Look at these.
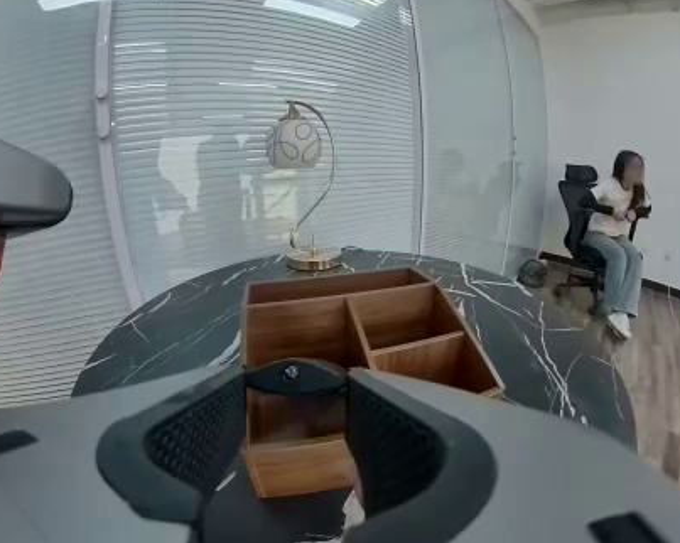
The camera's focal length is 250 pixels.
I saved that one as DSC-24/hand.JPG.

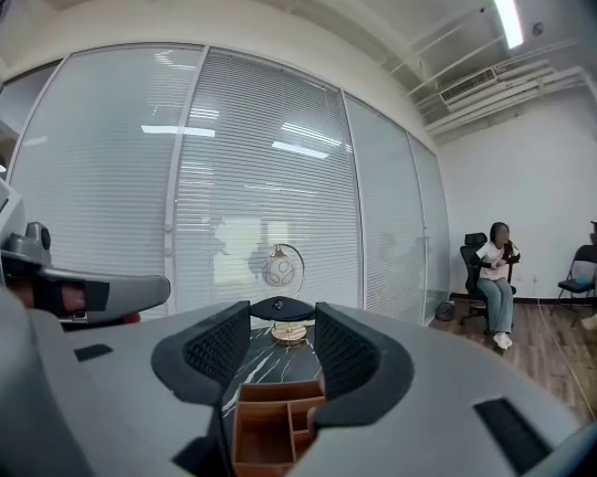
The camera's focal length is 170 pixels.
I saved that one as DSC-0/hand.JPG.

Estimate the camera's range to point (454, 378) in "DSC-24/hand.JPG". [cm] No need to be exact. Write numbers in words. twenty-three centimetres
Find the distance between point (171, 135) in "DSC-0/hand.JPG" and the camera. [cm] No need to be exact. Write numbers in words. fifty-five centimetres
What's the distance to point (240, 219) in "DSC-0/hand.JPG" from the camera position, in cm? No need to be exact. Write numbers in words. seventy-two centimetres
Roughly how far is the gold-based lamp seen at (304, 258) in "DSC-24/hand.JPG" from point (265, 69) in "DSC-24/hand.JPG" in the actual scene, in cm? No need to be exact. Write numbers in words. fifty-four centimetres
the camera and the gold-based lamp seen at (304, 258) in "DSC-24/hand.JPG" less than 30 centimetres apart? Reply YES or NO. NO
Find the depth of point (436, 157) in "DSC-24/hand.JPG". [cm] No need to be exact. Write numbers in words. one hundred three centimetres
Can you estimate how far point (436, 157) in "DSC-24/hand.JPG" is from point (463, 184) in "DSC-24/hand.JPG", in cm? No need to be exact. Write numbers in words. twenty-eight centimetres
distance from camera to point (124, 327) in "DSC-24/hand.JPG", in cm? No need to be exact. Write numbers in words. thirty-four centimetres
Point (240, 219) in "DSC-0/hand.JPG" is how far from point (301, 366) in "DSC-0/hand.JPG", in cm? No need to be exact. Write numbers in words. sixty-two centimetres
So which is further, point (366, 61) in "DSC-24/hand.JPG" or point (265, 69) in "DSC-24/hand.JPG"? point (366, 61) in "DSC-24/hand.JPG"
